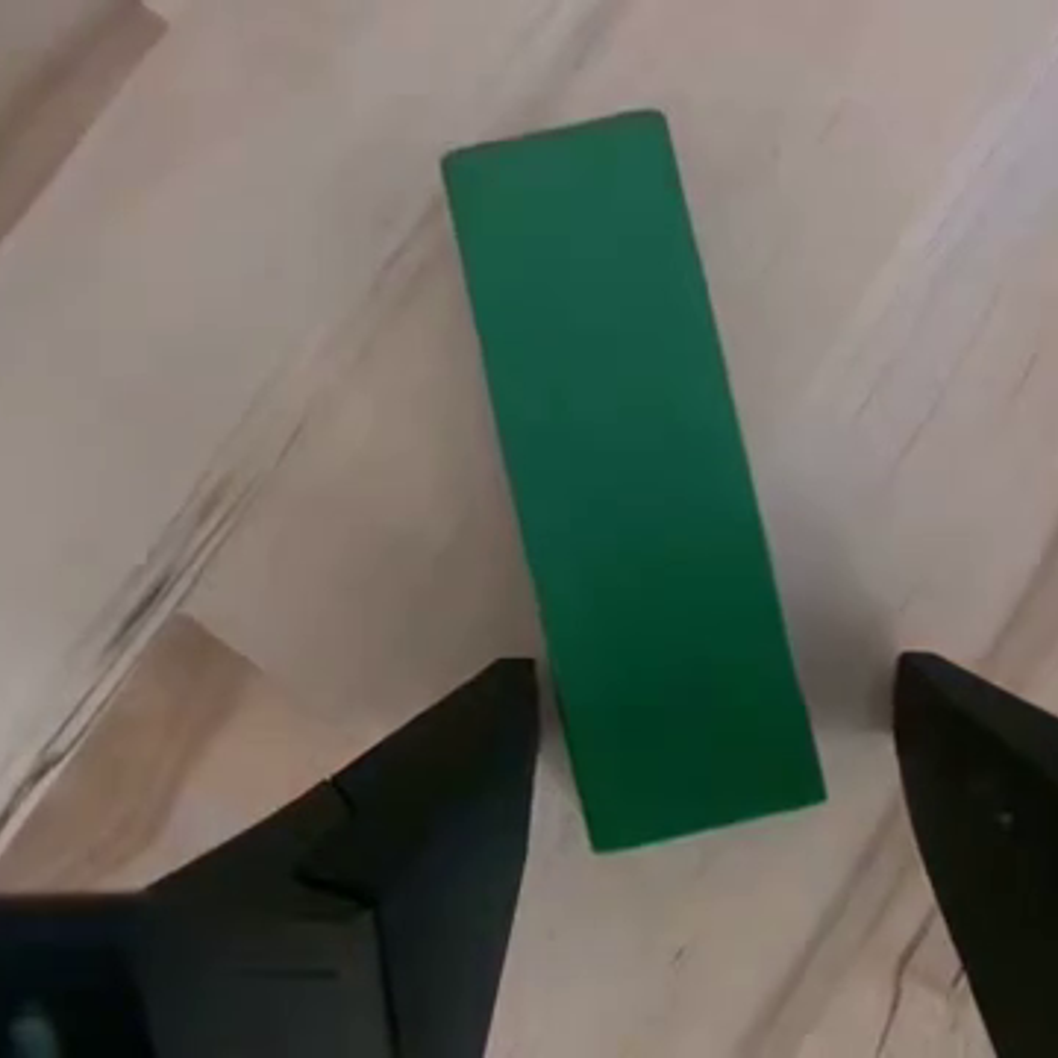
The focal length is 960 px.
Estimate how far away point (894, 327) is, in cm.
11.4
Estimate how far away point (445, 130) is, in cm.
11.4
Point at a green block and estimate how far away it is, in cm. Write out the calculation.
Location: (589, 292)
Opposite edges: (547, 132), (710, 827)
Size in the image = sqrt((710 - 547)^2 + (827 - 132)^2) = 714 px
True size ≈ 7.7 cm
Distance from the camera = focal length * true size / size in the image = 960 * 7.7 / 714 = 10.4 cm
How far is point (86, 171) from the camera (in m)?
0.112
